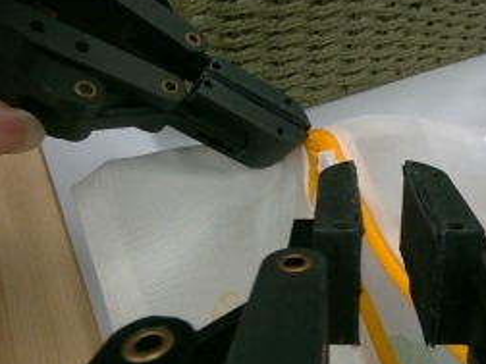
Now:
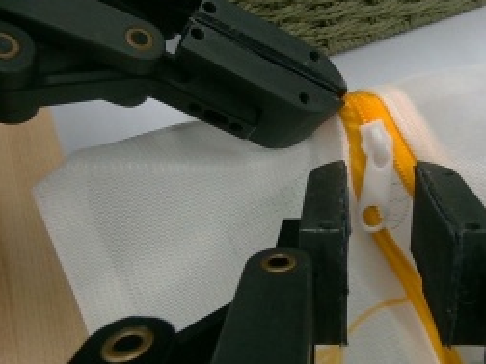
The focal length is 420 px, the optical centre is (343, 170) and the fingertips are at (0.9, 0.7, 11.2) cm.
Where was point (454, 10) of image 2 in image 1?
[381, 81]
